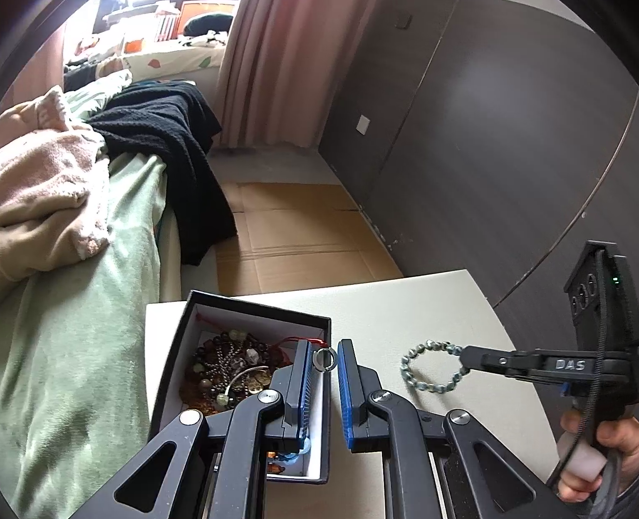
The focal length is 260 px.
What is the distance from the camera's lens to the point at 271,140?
55.23 inches

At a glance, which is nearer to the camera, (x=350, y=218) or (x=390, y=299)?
(x=390, y=299)

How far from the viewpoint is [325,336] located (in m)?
0.173

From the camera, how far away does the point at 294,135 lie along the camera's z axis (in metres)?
1.436

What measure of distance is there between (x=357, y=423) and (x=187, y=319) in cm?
13.7

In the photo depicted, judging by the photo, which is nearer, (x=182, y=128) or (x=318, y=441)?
(x=318, y=441)

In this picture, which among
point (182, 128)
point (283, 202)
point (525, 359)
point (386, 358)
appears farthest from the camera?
point (283, 202)

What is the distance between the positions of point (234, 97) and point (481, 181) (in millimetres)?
1197

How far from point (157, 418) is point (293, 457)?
3.65 inches

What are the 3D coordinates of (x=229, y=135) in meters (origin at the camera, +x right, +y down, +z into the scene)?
(-0.500, -0.700, 1.252)

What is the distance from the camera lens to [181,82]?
2.455ft

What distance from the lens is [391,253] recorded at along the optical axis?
3.467 ft

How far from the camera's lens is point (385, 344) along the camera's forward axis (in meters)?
0.244

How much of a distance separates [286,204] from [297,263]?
352 mm

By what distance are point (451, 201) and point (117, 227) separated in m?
0.867

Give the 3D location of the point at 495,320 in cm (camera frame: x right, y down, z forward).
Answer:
(26.1, 8.6, 30.6)

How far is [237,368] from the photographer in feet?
0.550

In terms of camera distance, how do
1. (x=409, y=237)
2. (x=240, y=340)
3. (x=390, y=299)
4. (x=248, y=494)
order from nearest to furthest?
1. (x=248, y=494)
2. (x=240, y=340)
3. (x=390, y=299)
4. (x=409, y=237)

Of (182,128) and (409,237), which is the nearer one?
(182,128)

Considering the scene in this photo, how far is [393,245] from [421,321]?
80.7cm

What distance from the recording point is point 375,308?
27.3 cm

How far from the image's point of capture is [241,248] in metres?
0.883

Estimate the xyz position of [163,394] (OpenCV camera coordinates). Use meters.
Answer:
(-0.094, 0.078, 0.115)
